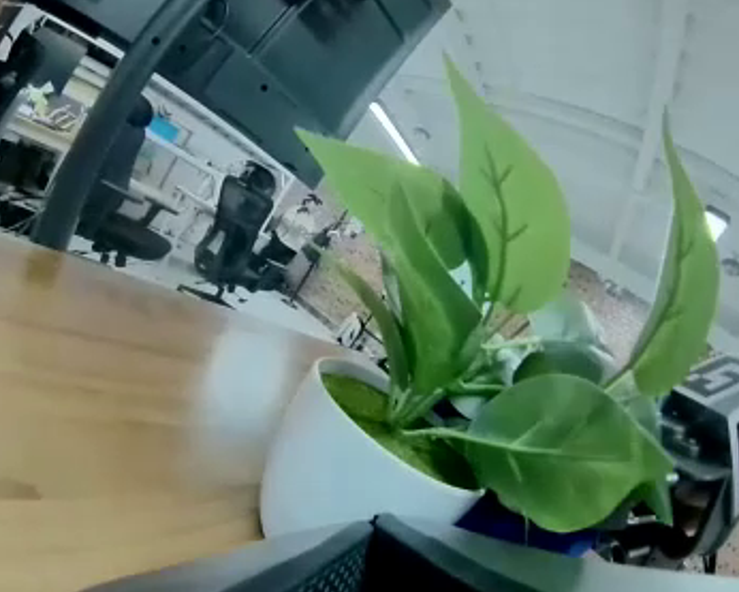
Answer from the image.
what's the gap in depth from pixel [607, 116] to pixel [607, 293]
1.0 m.
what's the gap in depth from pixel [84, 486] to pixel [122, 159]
1.4 m.
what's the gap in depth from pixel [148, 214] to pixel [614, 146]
0.4 m.
